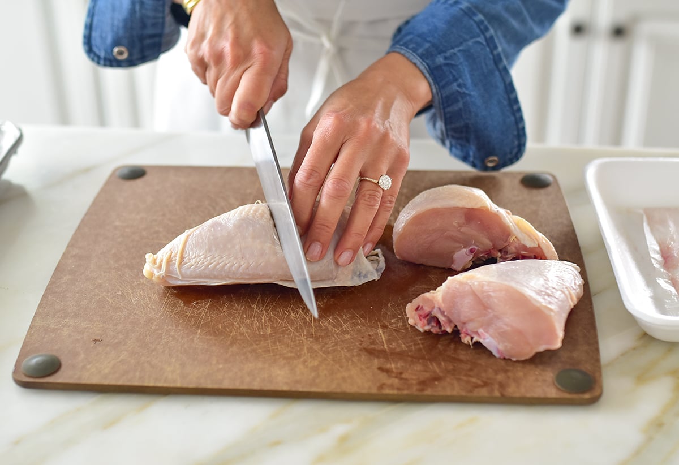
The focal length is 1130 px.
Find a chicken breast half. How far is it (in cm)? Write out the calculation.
Pixel: (249, 254)
Endpoints: (147, 254), (383, 261)
Span in pixels = √((383 - 147)² + (261 - 254)²) = 236 px
Actual span ≈ 17.7 cm
Depth = focal length × actual span / span in pixels = 1130 × 17.7 / 236 = 84.8 cm
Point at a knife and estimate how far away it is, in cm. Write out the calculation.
Pixel: (279, 206)
Endpoints: (259, 110), (314, 315)
Span in pixels = √((314 - 259)² + (315 - 110)²) = 212 px
Actual span ≈ 16.0 cm
Depth = focal length × actual span / span in pixels = 1130 × 16.0 / 212 = 85.3 cm
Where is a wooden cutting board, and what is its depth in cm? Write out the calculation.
Pixel: (274, 317)
Endpoints: (46, 296), (596, 333)
Span in pixels = √((596 - 46)² + (333 - 296)²) = 551 px
Actual span ≈ 39.4 cm
Depth = focal length × actual span / span in pixels = 1130 × 39.4 / 551 = 80.8 cm
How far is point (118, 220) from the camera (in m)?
0.943
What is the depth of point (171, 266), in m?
0.837
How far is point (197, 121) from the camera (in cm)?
120.7
